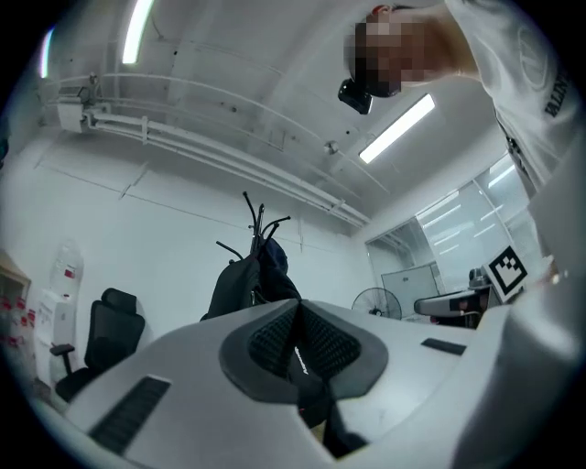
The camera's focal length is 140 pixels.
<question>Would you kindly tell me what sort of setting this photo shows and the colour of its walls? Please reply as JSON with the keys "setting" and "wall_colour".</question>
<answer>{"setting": "indoor office or workshop room", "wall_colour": "white"}</answer>
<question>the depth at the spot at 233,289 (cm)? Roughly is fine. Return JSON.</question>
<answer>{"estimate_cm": 33}</answer>
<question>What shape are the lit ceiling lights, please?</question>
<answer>The ceiling lights are long, narrow, straight bars.</answer>
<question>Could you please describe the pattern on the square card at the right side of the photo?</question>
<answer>Black and white blocky marker pattern</answer>
